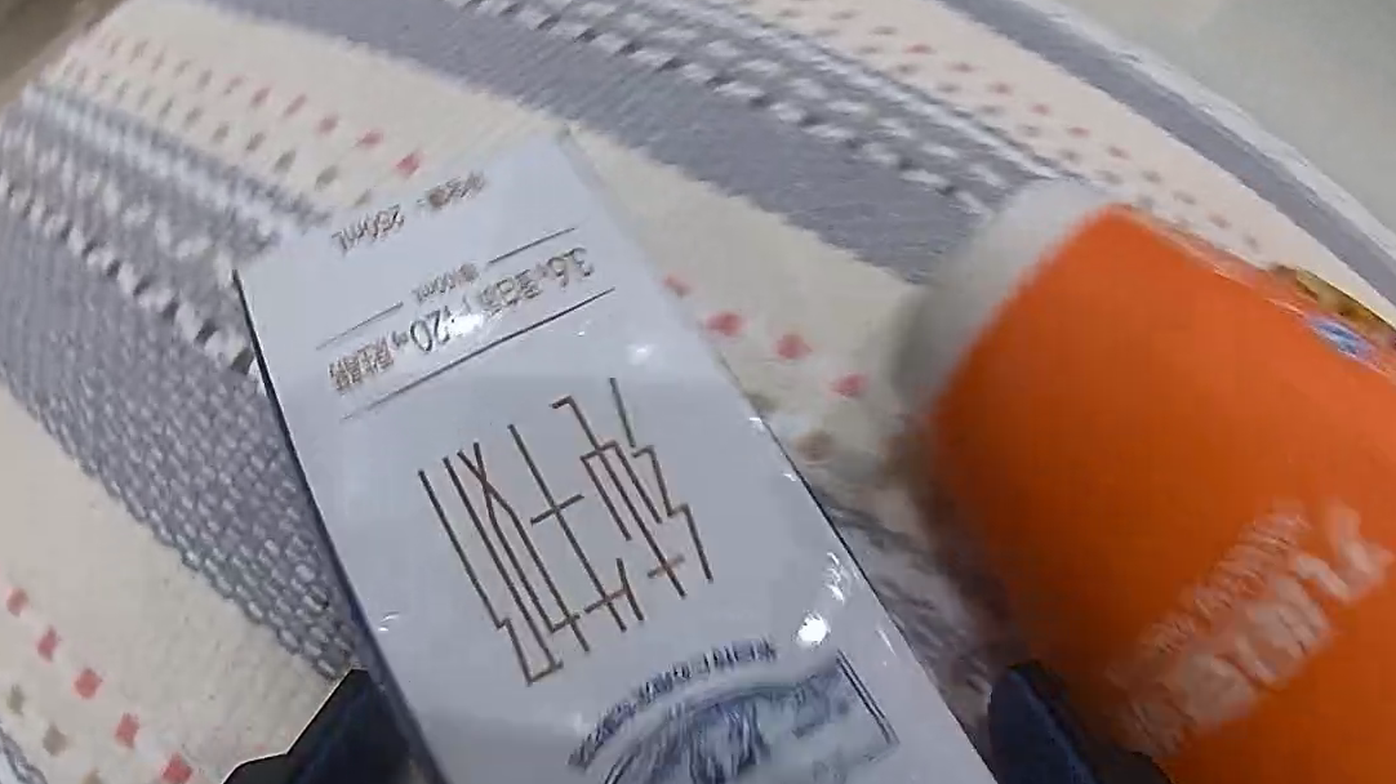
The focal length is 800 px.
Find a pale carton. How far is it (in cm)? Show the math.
Position in the image: (621, 589)
Endpoints: (420, 753), (813, 500)
Size in the image = √((813 − 420)² + (753 − 500)²) = 467 px
Physical size ≈ 5.3 cm
Depth = focal length × physical size / size in the image = 800 × 5.3 / 467 = 9.1 cm
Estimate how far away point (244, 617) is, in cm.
11.8
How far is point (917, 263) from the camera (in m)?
0.163
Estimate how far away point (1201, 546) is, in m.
0.080
